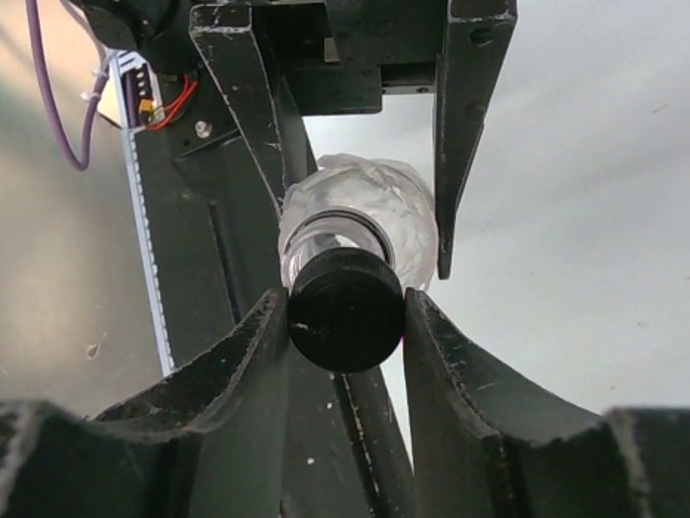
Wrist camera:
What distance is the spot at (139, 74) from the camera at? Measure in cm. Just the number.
53
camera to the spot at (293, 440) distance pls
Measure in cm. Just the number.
40
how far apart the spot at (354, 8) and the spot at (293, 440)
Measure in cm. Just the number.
30
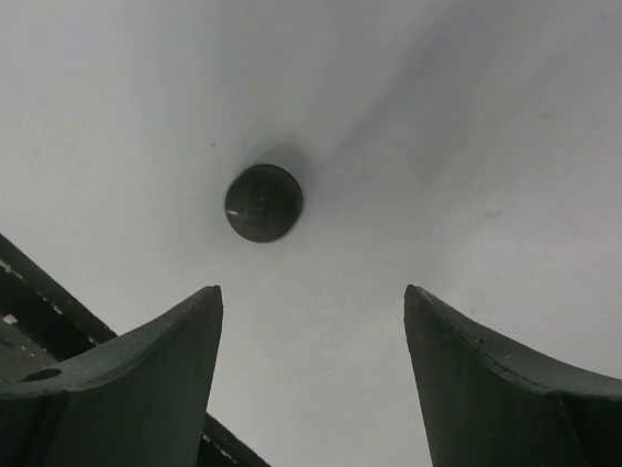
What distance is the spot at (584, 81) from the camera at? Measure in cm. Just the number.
15
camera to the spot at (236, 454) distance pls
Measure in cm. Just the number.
23
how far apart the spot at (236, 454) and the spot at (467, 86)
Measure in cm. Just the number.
21
